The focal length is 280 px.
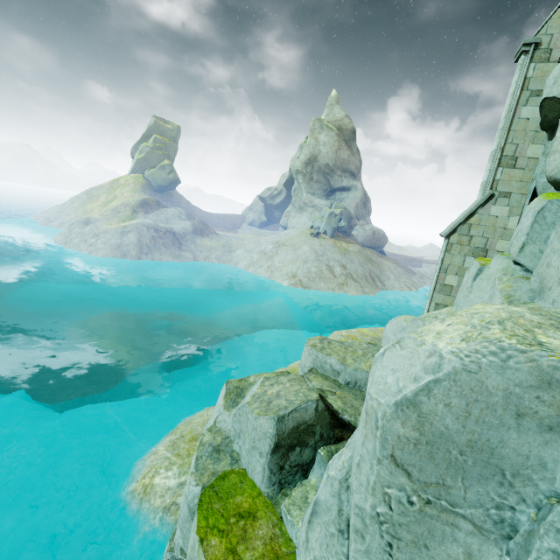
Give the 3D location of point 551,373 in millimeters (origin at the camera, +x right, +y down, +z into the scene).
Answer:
(2500, 857, 2576)

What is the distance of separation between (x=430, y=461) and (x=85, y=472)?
1129 centimetres

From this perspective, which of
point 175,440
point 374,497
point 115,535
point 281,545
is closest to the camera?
point 374,497

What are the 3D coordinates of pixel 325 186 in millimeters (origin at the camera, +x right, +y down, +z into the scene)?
(8655, -17899, 53781)

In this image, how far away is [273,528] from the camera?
17.2 feet

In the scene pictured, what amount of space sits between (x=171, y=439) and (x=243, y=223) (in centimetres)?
6391

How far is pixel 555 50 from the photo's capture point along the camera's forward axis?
29.7 ft

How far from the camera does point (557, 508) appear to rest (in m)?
2.49

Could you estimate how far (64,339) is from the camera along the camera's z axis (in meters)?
27.2

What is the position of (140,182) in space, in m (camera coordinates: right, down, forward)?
(-29.49, -20.61, 59.16)

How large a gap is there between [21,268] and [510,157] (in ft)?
167

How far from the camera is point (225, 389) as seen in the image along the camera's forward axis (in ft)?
25.5

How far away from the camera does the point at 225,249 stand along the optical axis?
45562mm

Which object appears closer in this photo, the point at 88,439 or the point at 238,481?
the point at 238,481

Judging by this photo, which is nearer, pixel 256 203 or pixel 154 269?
pixel 154 269

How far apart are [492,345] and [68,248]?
47.4 meters

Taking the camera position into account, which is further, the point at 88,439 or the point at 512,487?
the point at 88,439

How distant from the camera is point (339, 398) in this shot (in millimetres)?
7871

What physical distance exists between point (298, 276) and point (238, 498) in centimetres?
3232

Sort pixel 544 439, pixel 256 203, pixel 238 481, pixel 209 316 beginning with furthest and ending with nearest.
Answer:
pixel 256 203 → pixel 209 316 → pixel 238 481 → pixel 544 439

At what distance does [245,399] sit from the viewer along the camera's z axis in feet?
23.5

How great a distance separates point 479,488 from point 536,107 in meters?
12.2

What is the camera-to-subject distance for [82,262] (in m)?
35.7
